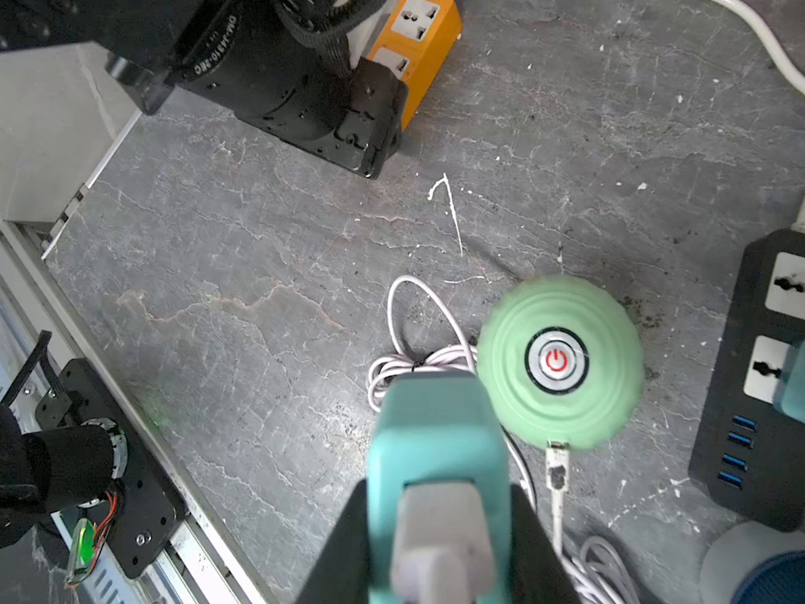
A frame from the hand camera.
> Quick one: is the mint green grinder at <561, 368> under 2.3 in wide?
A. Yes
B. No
B. No
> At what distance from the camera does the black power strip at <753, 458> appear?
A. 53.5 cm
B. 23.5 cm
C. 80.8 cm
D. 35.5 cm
B. 23.5 cm
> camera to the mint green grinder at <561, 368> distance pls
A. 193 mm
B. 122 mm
A. 193 mm
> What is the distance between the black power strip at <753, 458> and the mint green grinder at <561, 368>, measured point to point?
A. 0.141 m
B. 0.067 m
A. 0.141 m
